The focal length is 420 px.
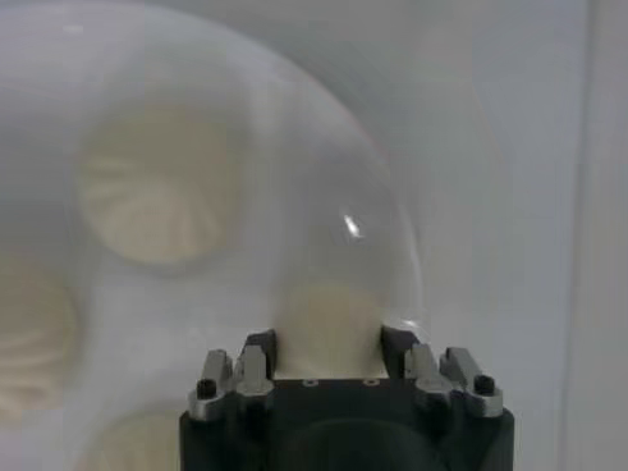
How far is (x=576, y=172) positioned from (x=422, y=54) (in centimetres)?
16.2

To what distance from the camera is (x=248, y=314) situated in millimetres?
244

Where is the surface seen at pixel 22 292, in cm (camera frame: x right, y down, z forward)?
(-14.0, 2.7, 19.9)

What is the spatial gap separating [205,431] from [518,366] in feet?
0.890

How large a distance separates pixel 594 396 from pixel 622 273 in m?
0.106

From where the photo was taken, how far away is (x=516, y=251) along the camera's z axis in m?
0.317

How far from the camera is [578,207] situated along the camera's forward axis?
33.8 cm

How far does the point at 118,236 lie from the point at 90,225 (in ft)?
0.047

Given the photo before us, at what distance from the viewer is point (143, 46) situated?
204 mm

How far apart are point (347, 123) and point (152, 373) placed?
0.174 m

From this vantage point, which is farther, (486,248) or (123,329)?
(486,248)

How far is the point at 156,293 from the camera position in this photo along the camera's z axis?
0.226 metres

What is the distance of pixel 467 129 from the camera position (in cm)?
29.9

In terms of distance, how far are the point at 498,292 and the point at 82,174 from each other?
283 mm

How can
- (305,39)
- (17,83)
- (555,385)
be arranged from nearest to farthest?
(17,83), (305,39), (555,385)

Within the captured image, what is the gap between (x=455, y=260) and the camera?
298 mm

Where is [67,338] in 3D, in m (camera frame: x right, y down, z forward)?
(-0.123, 0.051, 0.207)

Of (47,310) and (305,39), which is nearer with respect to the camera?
(47,310)

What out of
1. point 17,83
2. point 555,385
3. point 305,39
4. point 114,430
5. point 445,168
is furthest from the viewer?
point 555,385

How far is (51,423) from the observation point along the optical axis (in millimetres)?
210

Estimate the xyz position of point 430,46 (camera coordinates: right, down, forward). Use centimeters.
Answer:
(7.9, -12.8, 28.7)

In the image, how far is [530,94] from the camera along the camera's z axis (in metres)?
0.318

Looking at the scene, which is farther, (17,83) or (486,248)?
(486,248)
